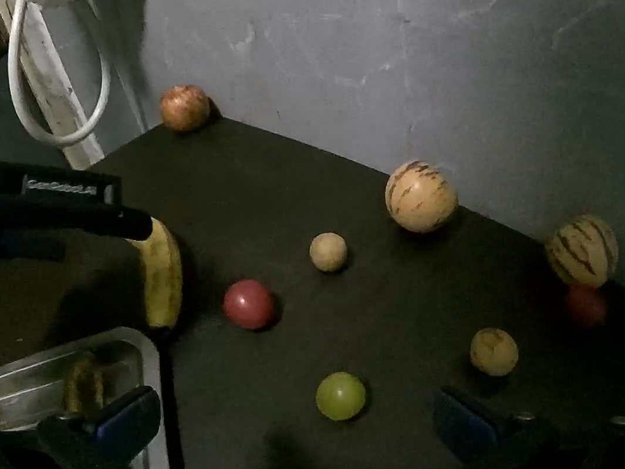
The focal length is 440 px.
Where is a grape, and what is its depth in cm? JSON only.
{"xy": [340, 396], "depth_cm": 22.5}
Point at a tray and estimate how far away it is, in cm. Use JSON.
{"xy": [138, 350], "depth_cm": 28.0}
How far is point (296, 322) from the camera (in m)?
0.290
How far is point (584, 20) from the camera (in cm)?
17.3
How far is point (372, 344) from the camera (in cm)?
26.8
